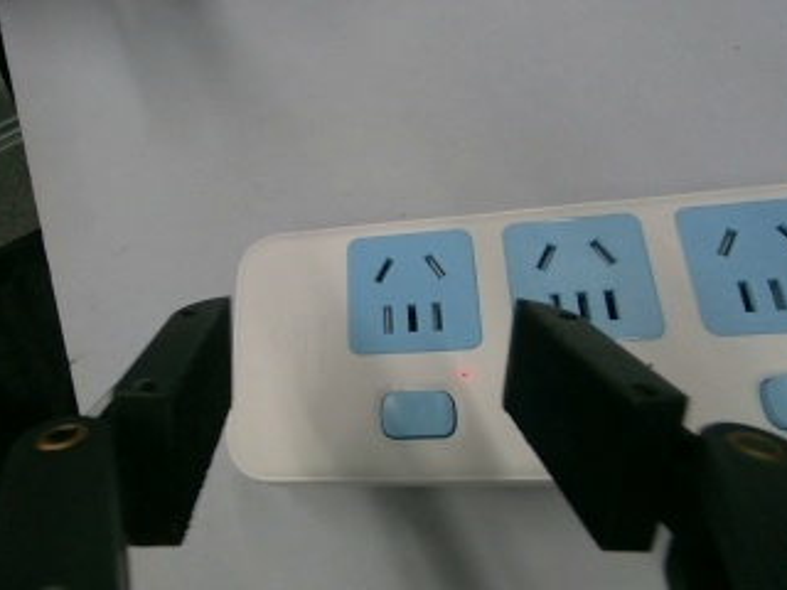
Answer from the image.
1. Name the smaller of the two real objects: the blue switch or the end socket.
blue switch
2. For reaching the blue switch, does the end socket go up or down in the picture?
down
